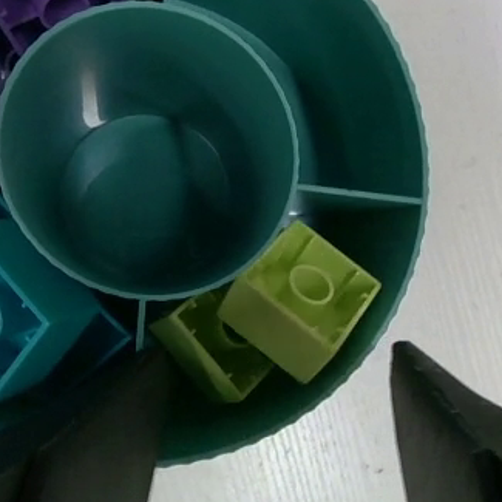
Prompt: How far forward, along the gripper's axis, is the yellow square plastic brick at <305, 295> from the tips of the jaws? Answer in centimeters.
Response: about 2.4 centimeters

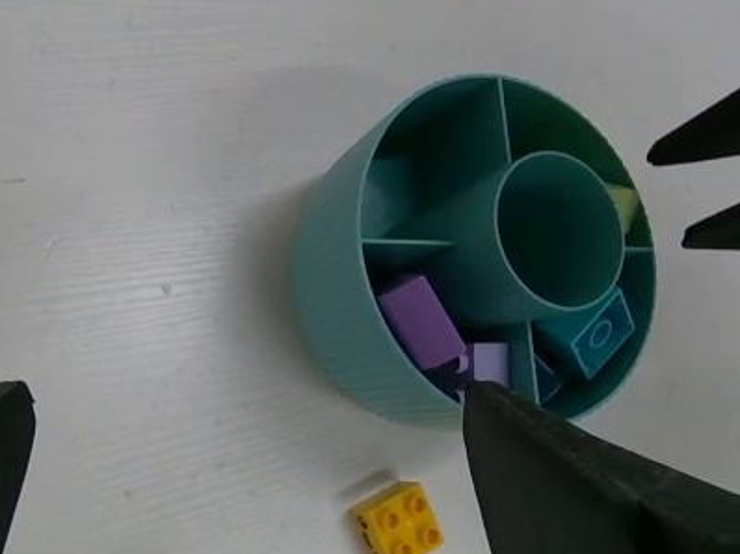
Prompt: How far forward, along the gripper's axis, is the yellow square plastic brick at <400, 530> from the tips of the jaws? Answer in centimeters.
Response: about 5.5 centimeters

